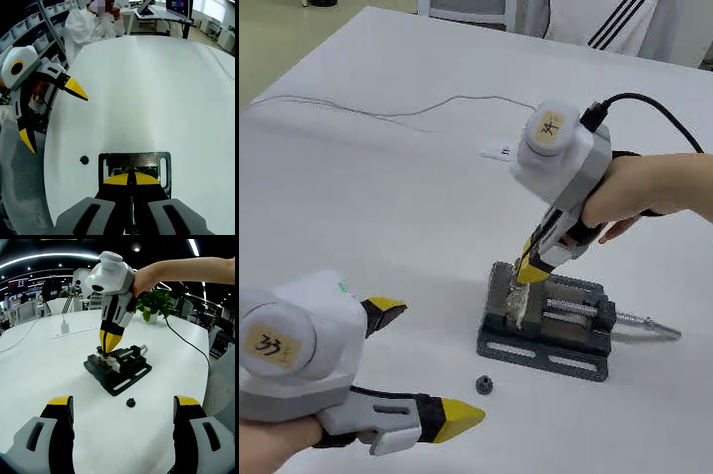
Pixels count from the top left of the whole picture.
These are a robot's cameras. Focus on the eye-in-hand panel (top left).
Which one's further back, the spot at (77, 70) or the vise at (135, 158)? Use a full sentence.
Between the vise at (135, 158) and the spot at (77, 70), the one that lies farther from the camera is the spot at (77, 70).
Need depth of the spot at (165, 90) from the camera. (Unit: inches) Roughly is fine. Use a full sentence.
Measured from the camera, the spot at (165, 90) is 9 in away.
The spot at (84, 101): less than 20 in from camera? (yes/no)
yes
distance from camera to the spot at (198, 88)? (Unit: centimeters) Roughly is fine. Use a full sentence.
The camera is separated from the spot at (198, 88) by 21 cm.
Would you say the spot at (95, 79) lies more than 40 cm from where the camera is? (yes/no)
no
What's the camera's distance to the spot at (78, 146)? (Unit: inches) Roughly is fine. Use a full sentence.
The spot at (78, 146) appears at a camera distance of 8 in.
